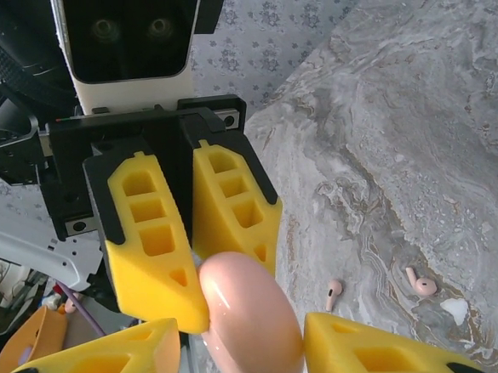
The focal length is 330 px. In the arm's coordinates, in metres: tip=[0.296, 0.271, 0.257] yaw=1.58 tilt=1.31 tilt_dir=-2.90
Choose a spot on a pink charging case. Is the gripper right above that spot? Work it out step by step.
Pink charging case: at (253, 327)
Spot straight below the gripper: (240, 329)
Offset right in the picture ≈ 0.005 m
Offset up in the picture ≈ -0.001 m
Picture right, in the arm's axes = (cos(yaw), sin(yaw)) = (cos(1.58), sin(1.58)) = (-0.009, 1.000)
Picture up, in the arm's axes = (-sin(yaw), cos(yaw)) = (-1.000, -0.009)
Move = offset right · picture right + offset up · picture up = 0.005 · (-0.009, 1.000) + (-0.001) · (-1.000, -0.009) = (0.001, 0.005) m
Goal = tip + move = (0.296, 0.271) + (0.001, 0.005) = (0.297, 0.276) m
Distance to move = √(0.001² + 0.005²) = 0.005 m
Lined up (within 0.02 m)? 0.005 < 0.02, so yes
